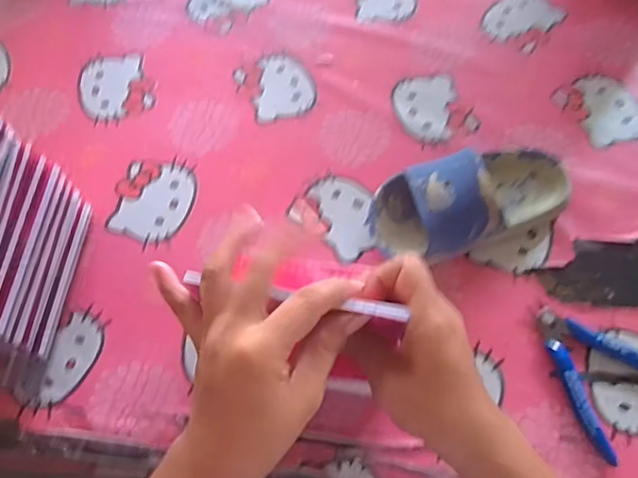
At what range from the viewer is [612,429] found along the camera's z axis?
1.313 ft

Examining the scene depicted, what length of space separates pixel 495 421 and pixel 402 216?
0.208m

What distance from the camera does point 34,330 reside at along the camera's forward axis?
0.410 metres

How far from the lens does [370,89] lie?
1.754 ft

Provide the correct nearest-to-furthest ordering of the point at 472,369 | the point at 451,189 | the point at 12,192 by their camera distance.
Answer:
the point at 472,369
the point at 12,192
the point at 451,189

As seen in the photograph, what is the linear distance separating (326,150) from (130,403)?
274 millimetres

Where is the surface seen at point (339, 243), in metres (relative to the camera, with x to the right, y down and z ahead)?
(0.018, 0.004, 0.468)

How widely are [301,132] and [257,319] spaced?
27.3 cm

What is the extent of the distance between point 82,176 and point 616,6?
580mm

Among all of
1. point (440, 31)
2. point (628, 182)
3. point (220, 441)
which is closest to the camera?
point (220, 441)

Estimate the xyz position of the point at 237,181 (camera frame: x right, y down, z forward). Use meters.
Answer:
(-0.075, -0.053, 0.496)

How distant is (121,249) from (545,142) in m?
0.399

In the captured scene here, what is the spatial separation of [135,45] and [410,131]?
305 mm

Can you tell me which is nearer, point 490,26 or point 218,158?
point 218,158

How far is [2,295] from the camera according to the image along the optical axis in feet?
1.210

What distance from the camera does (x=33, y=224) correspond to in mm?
395

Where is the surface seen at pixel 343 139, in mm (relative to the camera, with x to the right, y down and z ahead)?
(23, -96, 511)

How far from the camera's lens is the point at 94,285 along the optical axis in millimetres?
462

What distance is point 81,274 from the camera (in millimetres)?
466

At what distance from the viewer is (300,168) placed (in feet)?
1.638

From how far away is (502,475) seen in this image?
0.962 feet

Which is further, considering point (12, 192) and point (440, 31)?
point (440, 31)

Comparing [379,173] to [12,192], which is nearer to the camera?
[12,192]
